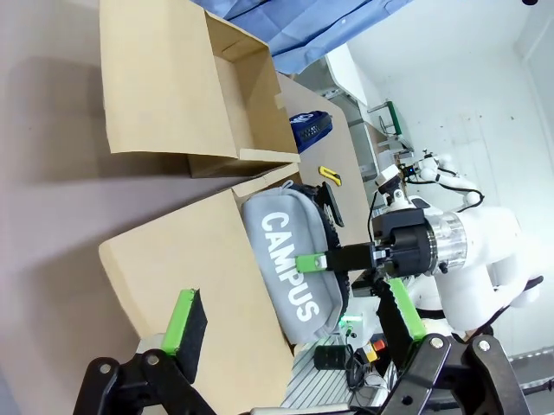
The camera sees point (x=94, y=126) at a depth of 31.1 centimeters.
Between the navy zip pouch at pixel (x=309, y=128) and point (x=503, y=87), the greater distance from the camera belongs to point (x=503, y=87).
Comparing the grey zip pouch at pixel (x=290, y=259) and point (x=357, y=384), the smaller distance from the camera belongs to the grey zip pouch at pixel (x=290, y=259).
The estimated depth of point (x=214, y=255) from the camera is 31.1 centimeters.
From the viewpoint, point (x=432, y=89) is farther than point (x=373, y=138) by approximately 68.4 centimeters.
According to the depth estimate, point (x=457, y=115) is 267.1 centimeters from the camera.
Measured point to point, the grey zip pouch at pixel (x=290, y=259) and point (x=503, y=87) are 327.9 centimeters apart.
